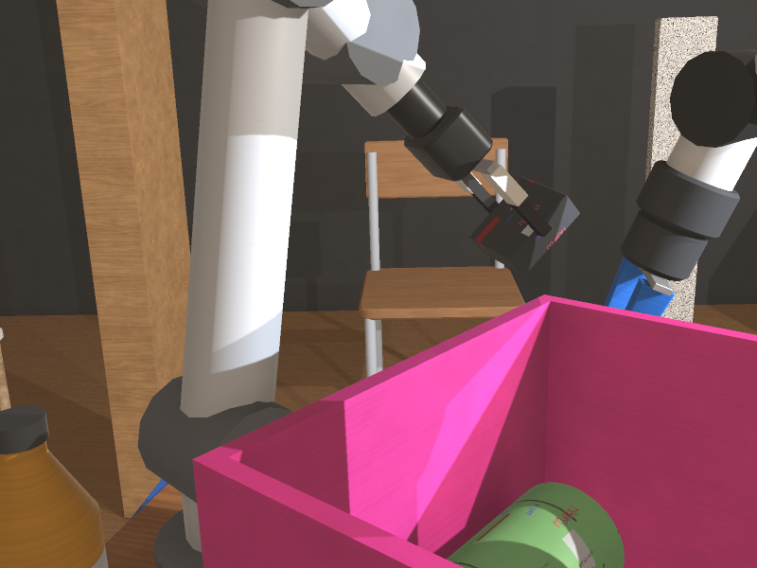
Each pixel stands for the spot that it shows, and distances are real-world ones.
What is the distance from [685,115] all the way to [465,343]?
12.30 inches

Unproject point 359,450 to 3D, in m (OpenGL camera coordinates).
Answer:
(-0.010, -0.086, -0.415)

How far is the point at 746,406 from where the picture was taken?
0.475 m

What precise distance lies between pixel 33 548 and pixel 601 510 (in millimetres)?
325

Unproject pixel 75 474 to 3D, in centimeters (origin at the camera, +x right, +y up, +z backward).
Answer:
(-84.2, -52.9, -222.6)

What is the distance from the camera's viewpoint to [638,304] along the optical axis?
2.199 feet

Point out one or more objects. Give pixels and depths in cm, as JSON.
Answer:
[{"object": "box", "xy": [516, 233], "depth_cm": 79.1}]

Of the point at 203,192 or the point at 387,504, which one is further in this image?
the point at 203,192

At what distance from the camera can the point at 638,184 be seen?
3.374 meters

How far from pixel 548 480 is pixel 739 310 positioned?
10.384 feet

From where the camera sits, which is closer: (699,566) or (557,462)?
(699,566)

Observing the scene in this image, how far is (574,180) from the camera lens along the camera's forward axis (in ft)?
11.087

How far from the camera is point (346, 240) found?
3.488 metres

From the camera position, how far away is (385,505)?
1.444 ft

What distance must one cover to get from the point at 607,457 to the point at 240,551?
299 mm

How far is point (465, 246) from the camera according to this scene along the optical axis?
11.405ft

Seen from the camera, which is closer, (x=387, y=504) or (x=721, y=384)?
(x=387, y=504)

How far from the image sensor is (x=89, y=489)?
2145 mm
